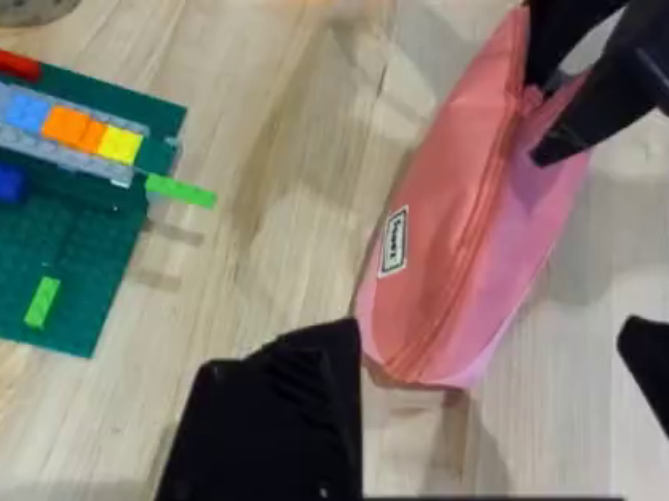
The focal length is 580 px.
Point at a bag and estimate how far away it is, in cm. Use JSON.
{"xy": [479, 208], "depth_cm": 26.9}
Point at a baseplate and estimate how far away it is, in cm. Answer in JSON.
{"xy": [64, 236], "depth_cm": 30.0}
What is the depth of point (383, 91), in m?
0.40
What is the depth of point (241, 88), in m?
0.37
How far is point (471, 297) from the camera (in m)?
0.27
